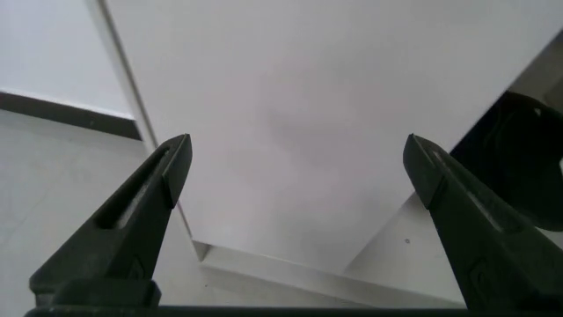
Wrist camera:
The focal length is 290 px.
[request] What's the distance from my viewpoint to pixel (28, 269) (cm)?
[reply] roughly 52.0 centimeters
